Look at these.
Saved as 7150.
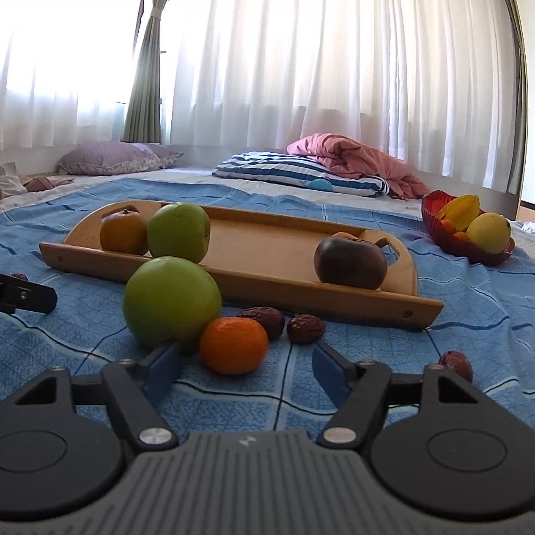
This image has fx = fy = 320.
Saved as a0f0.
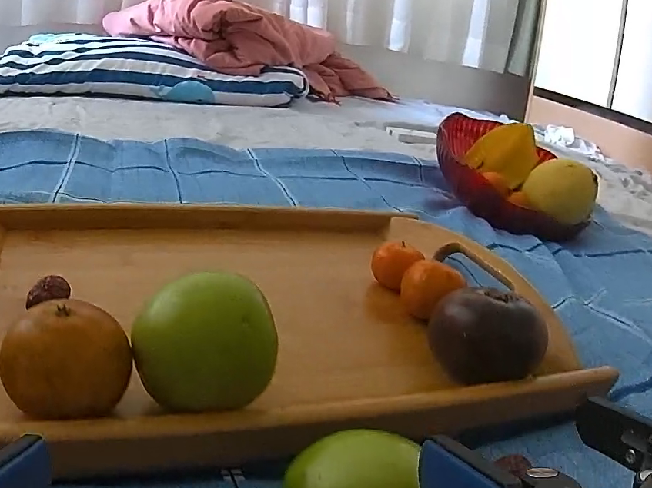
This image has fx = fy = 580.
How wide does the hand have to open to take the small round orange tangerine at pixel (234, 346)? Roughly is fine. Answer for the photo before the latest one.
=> About 0.04 m, judging by the image.
